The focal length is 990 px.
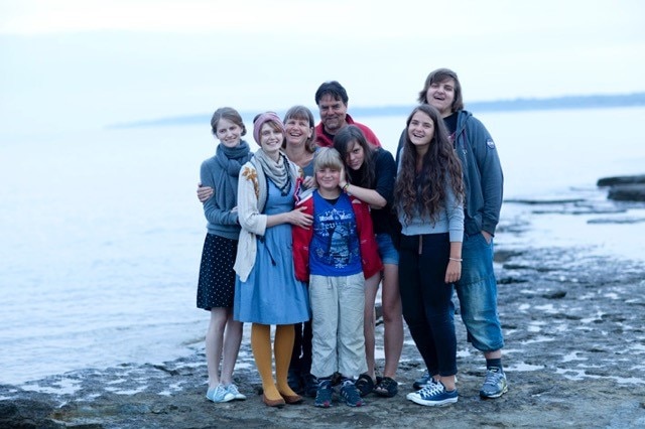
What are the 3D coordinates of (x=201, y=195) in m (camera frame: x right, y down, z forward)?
(-0.84, -0.13, 6.85)

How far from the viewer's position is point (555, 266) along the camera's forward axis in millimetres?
13930

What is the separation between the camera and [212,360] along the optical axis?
23.1 feet

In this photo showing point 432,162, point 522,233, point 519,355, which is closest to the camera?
point 432,162

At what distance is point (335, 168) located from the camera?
6562mm

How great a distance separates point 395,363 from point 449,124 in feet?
5.66

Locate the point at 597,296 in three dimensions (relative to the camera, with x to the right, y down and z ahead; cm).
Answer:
(310, 93, 1119)

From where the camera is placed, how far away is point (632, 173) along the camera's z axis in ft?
109

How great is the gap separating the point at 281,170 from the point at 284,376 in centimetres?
143

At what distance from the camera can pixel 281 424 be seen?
6.36 metres

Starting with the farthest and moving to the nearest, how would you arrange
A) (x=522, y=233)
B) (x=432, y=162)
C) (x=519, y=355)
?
(x=522, y=233), (x=519, y=355), (x=432, y=162)

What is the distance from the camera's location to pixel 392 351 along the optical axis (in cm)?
698

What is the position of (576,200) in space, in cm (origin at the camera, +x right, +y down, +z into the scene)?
(628, -34, 2444)

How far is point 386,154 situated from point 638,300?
5.07m

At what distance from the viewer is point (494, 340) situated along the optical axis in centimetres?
681

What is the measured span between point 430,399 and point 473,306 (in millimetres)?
688

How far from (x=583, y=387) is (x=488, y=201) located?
5.11 feet

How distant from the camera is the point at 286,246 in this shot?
22.0 feet

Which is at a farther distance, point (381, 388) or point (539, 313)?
point (539, 313)

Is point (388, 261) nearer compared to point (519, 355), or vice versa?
point (388, 261)

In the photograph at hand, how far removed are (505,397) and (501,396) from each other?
0.09ft

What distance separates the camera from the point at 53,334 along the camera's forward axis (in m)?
11.5

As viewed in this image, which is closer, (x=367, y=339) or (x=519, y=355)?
(x=367, y=339)
